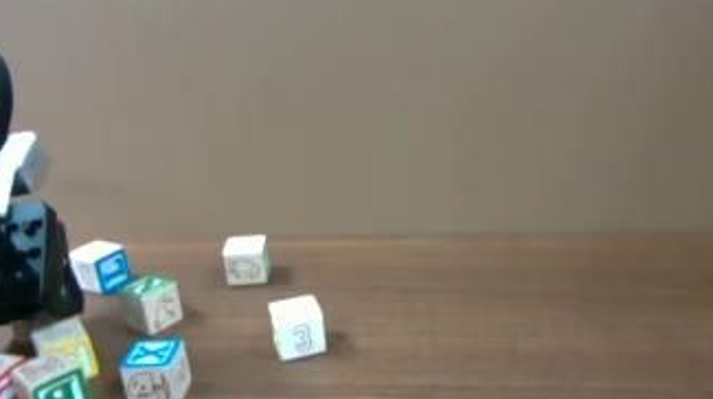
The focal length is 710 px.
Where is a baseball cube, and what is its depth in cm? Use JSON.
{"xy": [299, 323], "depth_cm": 45.5}
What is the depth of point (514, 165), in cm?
61.5
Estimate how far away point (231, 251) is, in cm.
54.8
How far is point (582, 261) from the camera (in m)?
0.582
